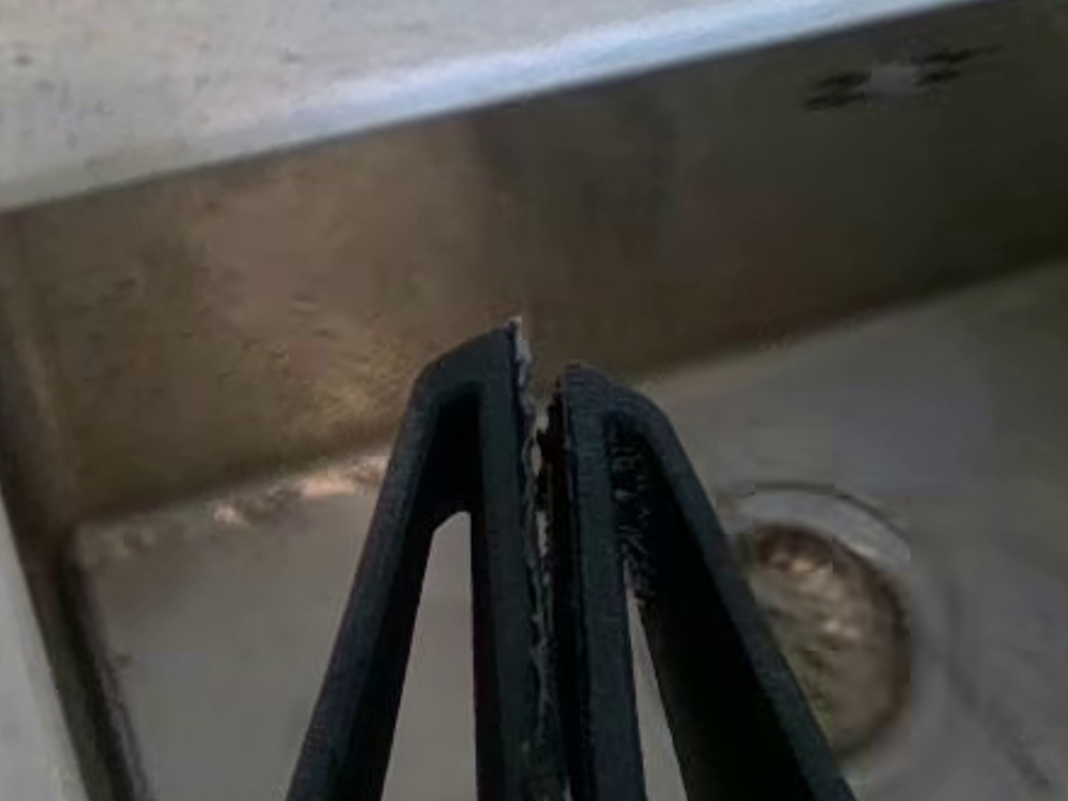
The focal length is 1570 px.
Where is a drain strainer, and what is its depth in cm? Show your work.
Pixel: (814, 542)
Edges: (784, 489), (903, 717)
Size in the image = sqrt((903 - 784)**2 + (717 - 489)**2) = 257 px
Real size ~ 9.0 cm
Depth = focal length * real size / size in the image = 1570 * 9.0 / 257 = 55.0 cm
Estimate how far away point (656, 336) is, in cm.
54.0
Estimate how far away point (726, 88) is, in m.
0.416
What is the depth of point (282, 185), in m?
0.379
